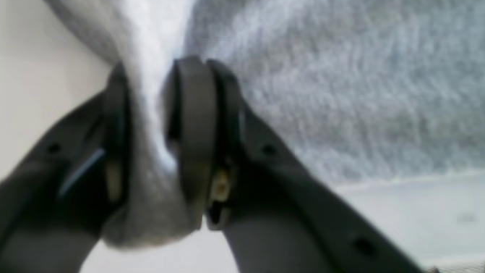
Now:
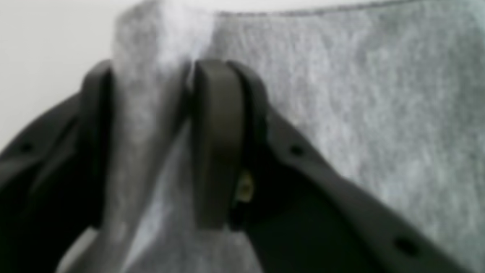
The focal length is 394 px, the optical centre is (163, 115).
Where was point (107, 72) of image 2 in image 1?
on the gripper
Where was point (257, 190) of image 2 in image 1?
on the gripper
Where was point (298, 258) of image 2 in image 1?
on the gripper
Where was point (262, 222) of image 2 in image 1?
on the gripper
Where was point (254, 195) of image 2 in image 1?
on the gripper
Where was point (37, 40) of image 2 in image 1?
out of view
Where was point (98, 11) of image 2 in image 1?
out of view
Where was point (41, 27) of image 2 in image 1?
out of view
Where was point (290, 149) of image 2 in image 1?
on the gripper
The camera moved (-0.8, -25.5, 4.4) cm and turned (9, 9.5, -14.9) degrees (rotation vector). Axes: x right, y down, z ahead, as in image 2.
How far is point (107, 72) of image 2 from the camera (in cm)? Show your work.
Match in image 1: it moves with the camera, so can't triangulate
Estimated depth: about 9.8 cm
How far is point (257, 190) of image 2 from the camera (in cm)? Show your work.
Match in image 1: it moves with the camera, so can't triangulate
Estimated depth: about 9.2 cm
